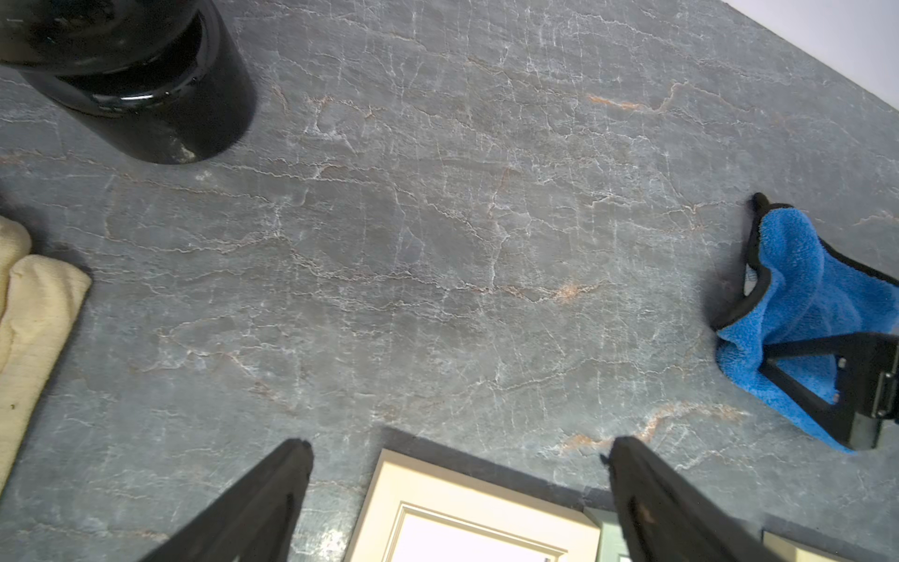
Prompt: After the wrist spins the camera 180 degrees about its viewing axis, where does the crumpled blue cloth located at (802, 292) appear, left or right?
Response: left

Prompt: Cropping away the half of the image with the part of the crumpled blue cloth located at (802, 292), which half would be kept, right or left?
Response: left

